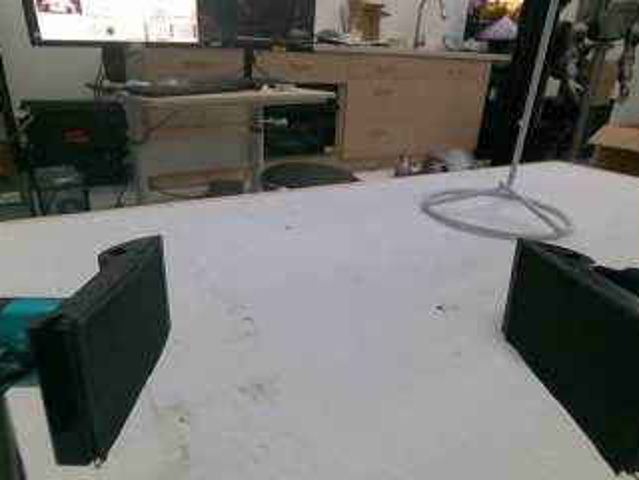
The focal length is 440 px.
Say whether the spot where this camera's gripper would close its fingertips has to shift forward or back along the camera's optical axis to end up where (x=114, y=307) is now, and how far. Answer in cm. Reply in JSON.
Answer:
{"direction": "back", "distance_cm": 4.2}

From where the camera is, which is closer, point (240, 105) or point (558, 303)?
point (558, 303)

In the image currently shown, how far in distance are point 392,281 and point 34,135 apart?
8.707ft

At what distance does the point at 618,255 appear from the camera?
360mm

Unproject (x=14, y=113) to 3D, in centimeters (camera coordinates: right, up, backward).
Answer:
(-182.5, 76.0, -247.2)

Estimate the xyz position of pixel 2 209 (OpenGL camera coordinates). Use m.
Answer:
(-0.911, 0.089, -1.187)

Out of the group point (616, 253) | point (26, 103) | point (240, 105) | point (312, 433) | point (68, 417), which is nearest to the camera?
point (68, 417)

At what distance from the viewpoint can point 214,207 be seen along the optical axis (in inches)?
16.14

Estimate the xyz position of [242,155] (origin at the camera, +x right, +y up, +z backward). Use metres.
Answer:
(-0.378, 0.413, -2.095)

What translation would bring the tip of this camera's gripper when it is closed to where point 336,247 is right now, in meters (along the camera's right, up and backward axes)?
(0.010, 0.002, -0.228)

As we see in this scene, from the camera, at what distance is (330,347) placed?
0.224 m

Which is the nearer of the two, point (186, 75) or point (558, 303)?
point (558, 303)

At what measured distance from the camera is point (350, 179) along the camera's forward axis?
1.402 m

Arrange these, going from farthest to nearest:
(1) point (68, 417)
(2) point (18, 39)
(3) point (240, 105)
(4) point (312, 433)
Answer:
(2) point (18, 39)
(3) point (240, 105)
(4) point (312, 433)
(1) point (68, 417)

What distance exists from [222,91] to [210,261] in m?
1.404

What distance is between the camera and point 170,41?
161.7 cm

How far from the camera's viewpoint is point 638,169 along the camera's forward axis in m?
2.006

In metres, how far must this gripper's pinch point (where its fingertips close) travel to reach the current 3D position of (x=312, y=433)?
0.090

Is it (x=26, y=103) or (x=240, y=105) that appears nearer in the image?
(x=240, y=105)

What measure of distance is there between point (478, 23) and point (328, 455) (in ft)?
13.286

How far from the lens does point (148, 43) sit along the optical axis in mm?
1564

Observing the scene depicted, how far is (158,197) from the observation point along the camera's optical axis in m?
2.432

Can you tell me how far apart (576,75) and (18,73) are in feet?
12.408

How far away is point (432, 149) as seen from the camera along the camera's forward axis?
3.463 m

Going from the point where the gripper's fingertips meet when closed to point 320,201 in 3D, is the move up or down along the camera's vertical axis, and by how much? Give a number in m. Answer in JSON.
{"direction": "up", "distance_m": 0.047}

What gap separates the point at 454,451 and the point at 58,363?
0.506ft

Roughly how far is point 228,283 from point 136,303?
0.652ft
